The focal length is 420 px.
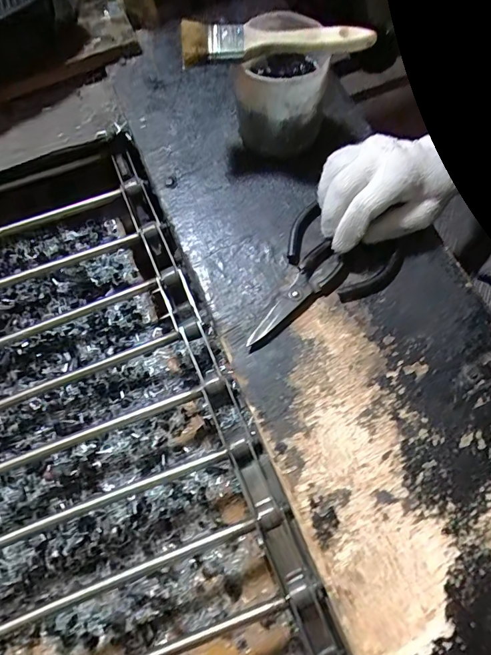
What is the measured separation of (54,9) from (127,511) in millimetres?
557

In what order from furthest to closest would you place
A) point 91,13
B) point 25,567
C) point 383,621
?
1. point 91,13
2. point 25,567
3. point 383,621

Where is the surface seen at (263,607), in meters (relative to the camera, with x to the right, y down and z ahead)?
(0.015, 0.236, 0.351)

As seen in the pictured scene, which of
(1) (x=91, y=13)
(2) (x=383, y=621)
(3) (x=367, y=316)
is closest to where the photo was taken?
(2) (x=383, y=621)

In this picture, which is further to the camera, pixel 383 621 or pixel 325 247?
pixel 325 247

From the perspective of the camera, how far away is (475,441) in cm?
34.8

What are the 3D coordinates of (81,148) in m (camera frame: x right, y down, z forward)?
(-0.194, -0.212, 0.495)

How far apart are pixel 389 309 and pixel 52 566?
0.43 metres

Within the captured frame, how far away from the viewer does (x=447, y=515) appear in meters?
0.33

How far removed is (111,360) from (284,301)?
0.627 feet

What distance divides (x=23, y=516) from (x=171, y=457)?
166mm

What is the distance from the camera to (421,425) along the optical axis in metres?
0.35

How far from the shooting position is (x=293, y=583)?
35.6 centimetres

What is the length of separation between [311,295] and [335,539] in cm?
20.7

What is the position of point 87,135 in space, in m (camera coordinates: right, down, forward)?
(-0.186, -0.227, 0.492)

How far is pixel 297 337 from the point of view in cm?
38.5

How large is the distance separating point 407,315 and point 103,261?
1.232 feet

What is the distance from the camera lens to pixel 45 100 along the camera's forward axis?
0.49 metres

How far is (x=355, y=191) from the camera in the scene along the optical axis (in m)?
0.37

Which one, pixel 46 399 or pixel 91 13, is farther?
pixel 91 13

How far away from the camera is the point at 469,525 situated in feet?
1.07

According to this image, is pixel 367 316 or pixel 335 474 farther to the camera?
pixel 367 316

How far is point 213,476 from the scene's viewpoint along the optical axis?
446mm
